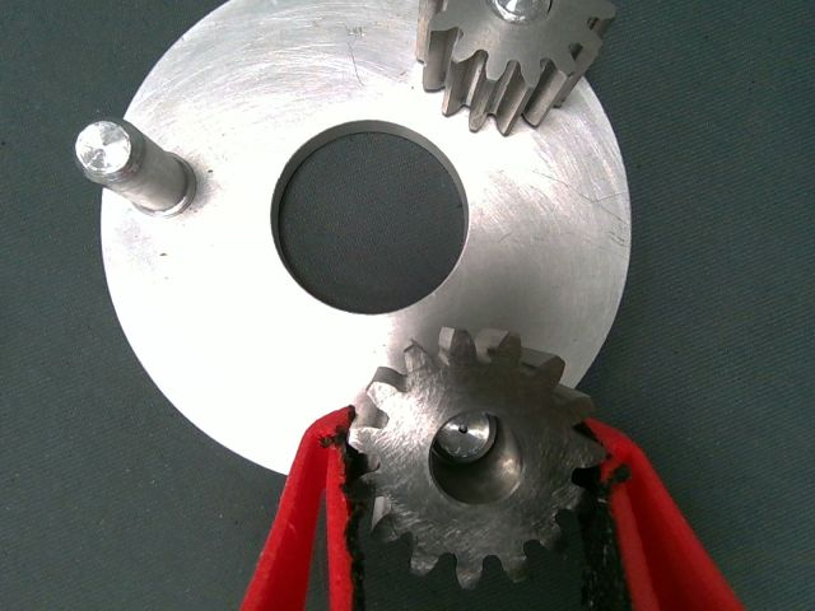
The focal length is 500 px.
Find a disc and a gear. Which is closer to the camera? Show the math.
Disc: at (270, 79), depth ≈ 12.3 cm
Gear: at (474, 446), depth ≈ 8.5 cm
Compare the depths: 8.5 < 12.3
Answer: gear
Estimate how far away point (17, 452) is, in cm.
12.3
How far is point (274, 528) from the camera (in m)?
0.068
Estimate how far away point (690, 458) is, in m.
0.133
